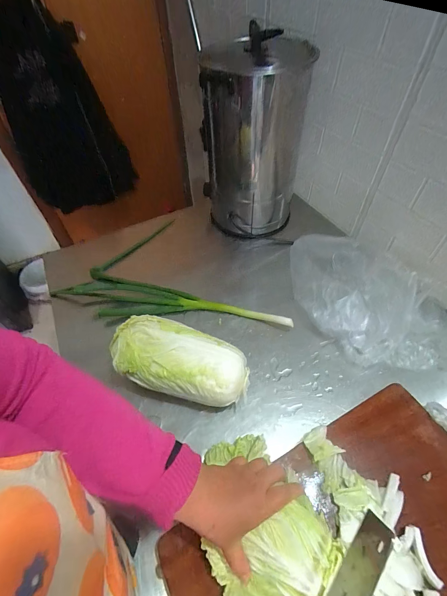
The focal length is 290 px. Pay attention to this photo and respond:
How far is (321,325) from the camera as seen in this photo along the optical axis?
602 mm

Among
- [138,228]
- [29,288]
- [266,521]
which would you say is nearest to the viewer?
[266,521]

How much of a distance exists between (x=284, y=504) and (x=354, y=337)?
328mm

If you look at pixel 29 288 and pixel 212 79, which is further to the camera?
pixel 29 288

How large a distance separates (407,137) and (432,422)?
0.535 meters

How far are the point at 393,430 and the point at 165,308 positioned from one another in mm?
507

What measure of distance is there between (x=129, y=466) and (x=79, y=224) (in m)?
1.613

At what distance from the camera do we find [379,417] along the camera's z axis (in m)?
0.489

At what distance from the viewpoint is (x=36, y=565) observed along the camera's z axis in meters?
0.162

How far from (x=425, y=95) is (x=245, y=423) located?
667 millimetres

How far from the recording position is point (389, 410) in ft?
1.625

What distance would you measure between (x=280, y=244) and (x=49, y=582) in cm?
75.4

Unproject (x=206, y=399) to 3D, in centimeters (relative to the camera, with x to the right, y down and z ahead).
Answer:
(-2.9, 17.4, 49.3)

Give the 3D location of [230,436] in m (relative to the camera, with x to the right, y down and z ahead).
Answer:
(0.012, 0.246, 0.510)

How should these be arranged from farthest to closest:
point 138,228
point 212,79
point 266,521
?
point 138,228, point 212,79, point 266,521

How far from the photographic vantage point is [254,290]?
0.735 m

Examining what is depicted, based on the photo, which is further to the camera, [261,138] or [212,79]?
[261,138]

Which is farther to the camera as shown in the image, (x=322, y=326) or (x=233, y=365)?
(x=322, y=326)

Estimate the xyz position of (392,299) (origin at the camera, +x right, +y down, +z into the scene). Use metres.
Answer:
(0.317, 0.004, 0.540)

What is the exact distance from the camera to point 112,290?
697 mm

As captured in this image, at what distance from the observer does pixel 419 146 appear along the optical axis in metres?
0.557

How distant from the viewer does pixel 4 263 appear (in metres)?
1.695

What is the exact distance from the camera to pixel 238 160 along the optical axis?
83.9 centimetres
